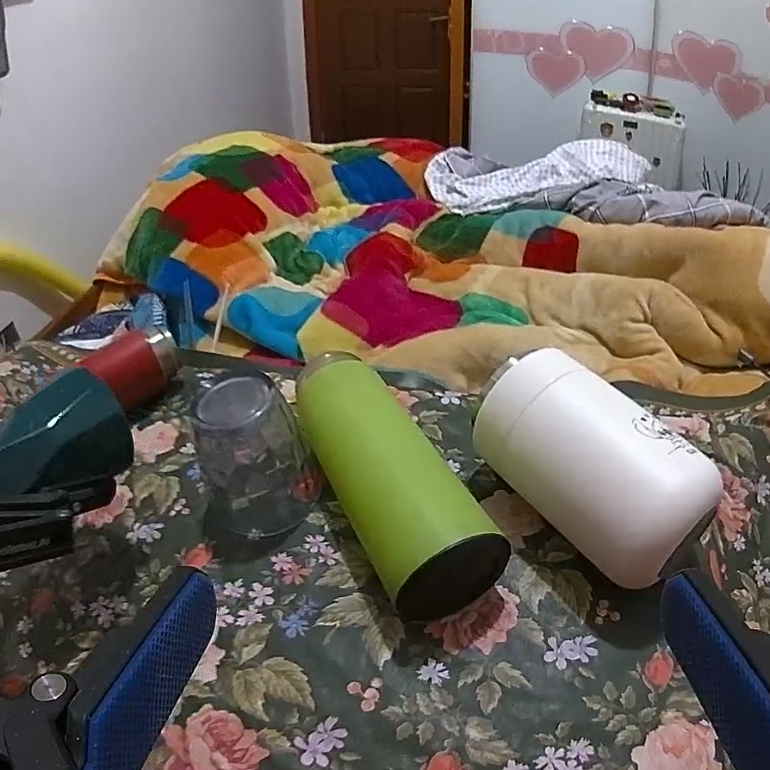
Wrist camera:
1. If the arm slides the green cup to the left in the image, does that move it away from or toward the yellow tube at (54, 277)?
Toward
2. In a horizontally flipped copy of this photo, which side would the yellow tube be on compared with the green cup, left or right?
Right
3. If the image were displayed upside down on a monitor, which of the green cup or the yellow tube would a viewer see further down the screen?
The yellow tube
4. Does reaching the yellow tube with the camera take a longer move than reaching the green cup?
Yes
